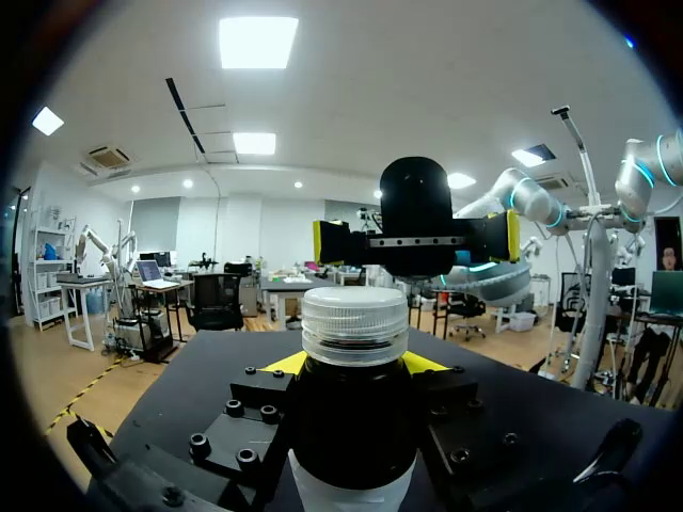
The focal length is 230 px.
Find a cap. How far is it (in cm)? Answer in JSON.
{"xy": [354, 325], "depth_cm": 7.9}
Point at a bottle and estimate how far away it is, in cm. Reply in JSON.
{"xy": [352, 427], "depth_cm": 7.2}
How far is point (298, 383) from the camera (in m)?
0.080
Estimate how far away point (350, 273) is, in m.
4.688
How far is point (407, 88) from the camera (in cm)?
155.2
